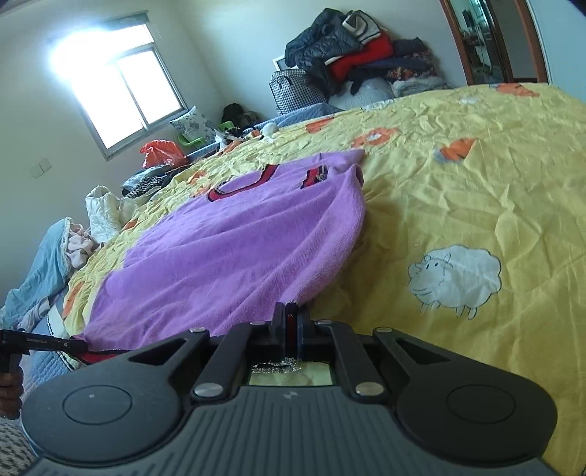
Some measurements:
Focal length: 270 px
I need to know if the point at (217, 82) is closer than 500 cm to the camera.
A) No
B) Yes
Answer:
B
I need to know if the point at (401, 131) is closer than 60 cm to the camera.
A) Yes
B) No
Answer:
A
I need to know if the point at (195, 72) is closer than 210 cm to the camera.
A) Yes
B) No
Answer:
B
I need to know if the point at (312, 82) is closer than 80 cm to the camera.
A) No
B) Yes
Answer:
A
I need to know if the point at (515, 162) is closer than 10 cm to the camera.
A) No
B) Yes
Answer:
A
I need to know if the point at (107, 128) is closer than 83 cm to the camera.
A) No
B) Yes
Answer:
A
